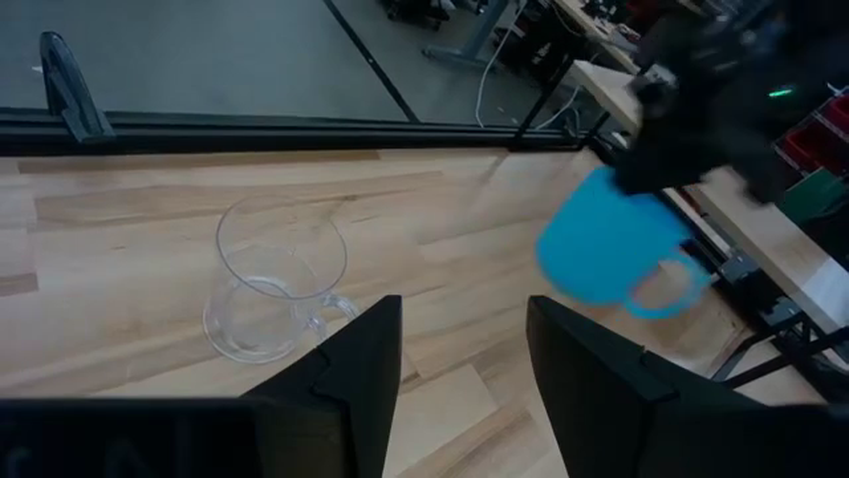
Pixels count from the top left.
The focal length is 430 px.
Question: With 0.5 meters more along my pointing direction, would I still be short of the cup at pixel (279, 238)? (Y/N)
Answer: N

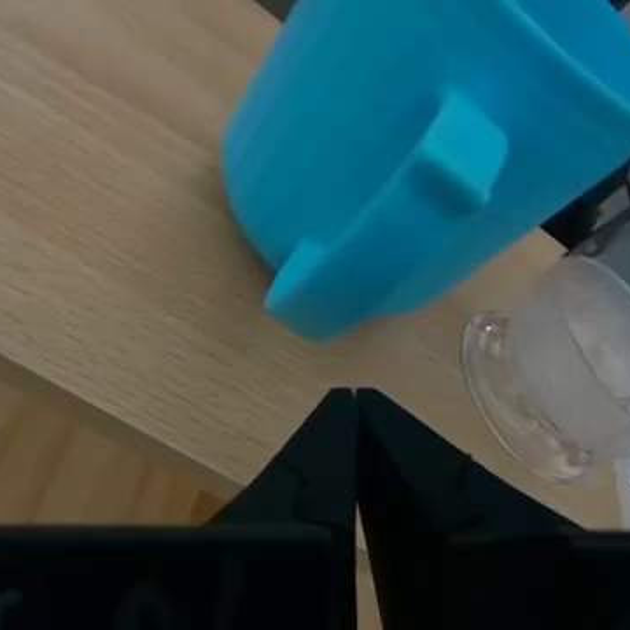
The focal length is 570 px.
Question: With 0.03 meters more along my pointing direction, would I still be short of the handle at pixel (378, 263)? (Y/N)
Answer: N

